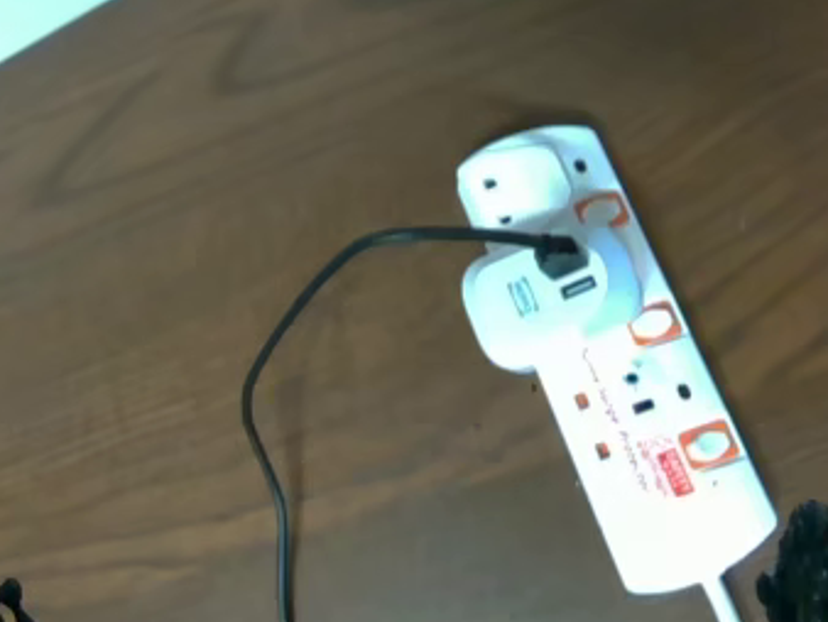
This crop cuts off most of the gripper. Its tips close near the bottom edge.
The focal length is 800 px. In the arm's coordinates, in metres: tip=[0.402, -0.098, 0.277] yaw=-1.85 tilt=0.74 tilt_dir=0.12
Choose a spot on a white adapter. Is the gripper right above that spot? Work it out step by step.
White adapter: pixel (584, 326)
Spot straight below the gripper: (559, 534)
Gap right in the image: about 0.019 m
Gap up in the image: about 0.083 m
Image right, in the arm's axes = (cos(yaw), sin(yaw)) = (cos(-1.85), sin(-1.85)) = (-0.276, -0.961)
Image up, in the arm's axes = (-sin(yaw), cos(yaw)) = (0.961, -0.276)
Move = gap right * image right + gap up * image up = 0.019 * (-0.276, -0.961) + 0.083 * (0.961, -0.276) = (0.075, -0.041) m
Target = tip + move = (0.402, -0.098) + (0.075, -0.041) = (0.477, -0.139) m
Length of the move = sqrt(0.075^2 + (-0.041)^2) = 0.085 m
Lined up (within 0.02 m)? 0.085 >= 0.02, so no
